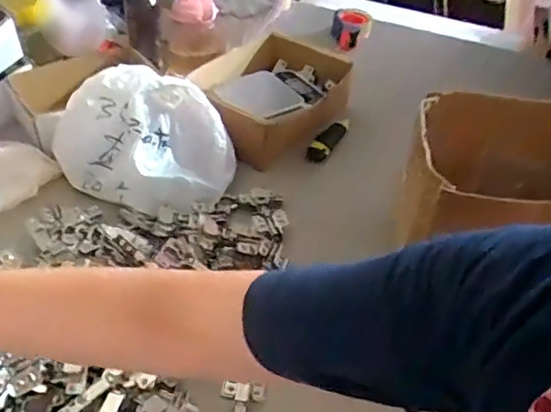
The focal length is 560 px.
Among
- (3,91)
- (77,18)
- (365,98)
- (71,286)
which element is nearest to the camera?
(71,286)

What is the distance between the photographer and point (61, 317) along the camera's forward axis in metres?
0.409

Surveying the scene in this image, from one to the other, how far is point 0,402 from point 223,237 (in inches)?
14.25

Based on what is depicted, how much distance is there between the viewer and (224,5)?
4.955 feet

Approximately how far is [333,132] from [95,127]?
45.1 centimetres

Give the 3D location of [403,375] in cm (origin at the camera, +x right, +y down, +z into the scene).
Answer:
(7.7, 10.3, 34.0)

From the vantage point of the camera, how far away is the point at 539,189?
86.8 cm

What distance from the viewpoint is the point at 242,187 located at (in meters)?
1.026

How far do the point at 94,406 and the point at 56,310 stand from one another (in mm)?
246

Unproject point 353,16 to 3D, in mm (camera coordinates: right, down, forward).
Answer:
(213, -517, 1541)

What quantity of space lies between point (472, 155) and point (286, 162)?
342 mm

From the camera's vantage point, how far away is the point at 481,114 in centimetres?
77.1

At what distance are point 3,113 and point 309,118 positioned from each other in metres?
0.576

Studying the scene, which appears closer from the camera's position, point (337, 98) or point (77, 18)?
point (337, 98)

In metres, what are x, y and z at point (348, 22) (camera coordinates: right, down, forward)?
(0.193, -0.482, 1.480)

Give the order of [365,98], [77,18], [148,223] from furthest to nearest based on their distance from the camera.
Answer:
[77,18]
[365,98]
[148,223]

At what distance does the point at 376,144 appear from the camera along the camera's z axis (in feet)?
3.754

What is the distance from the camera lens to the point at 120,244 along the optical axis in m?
0.757

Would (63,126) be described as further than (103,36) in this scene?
No

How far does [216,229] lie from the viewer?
2.761 feet

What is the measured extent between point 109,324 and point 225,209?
0.531 metres

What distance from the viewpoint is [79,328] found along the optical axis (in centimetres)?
40.5

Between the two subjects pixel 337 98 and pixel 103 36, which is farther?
pixel 103 36
